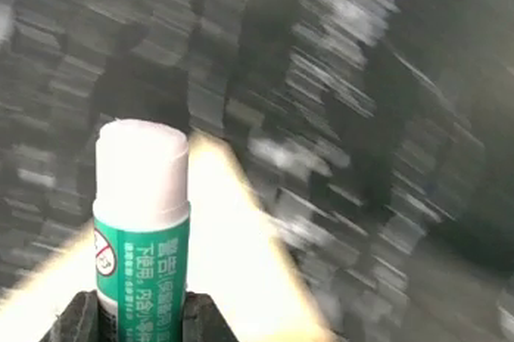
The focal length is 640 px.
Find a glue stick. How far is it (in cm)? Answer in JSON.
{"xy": [143, 148], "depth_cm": 11.6}
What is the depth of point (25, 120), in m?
0.354
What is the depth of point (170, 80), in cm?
29.6
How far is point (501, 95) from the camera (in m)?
0.218
